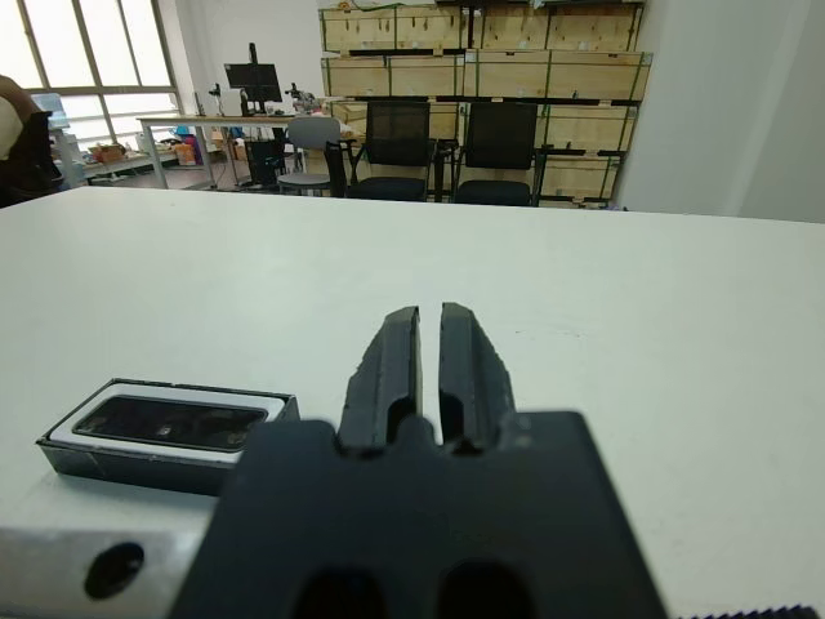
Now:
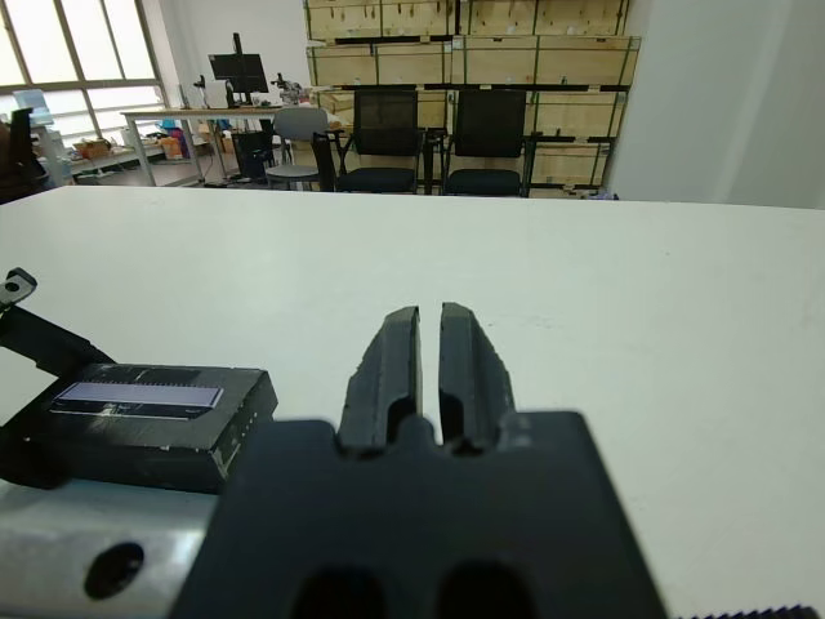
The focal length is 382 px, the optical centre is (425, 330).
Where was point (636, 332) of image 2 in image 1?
[670, 345]
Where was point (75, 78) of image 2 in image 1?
[92, 83]
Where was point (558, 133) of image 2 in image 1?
[569, 146]
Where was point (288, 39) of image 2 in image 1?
[303, 50]
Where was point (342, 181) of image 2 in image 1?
[353, 189]
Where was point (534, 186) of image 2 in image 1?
[543, 198]
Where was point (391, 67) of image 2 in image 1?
[403, 79]
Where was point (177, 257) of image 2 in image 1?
[198, 259]
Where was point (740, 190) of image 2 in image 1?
[751, 205]
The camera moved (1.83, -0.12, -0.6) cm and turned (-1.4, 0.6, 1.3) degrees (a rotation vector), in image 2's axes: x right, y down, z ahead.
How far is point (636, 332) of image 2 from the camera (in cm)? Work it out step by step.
Match in image 1: (670, 345)
Lens distortion: small
Corrected for the turn = (670, 345) rotated by (1.4, -0.6, -1.3) degrees = (664, 330)
Parallax in x = 664 - 636 = 28 px
Pixels from centre = 664 - 425 = 239 px
Depth = (focal length * move right - pixels from centre * move ahead) / parallax = (382 * 1.83 - 239 * (-0.6)) / 28 = (699.06 - (-143.4)) / 28 = 842.46 / 28 = 30.1 cm
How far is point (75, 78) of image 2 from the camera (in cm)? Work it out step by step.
Match in image 1: (92, 83)
Lens distortion: too large to triangulate
Estimated depth ~ 335.7 cm
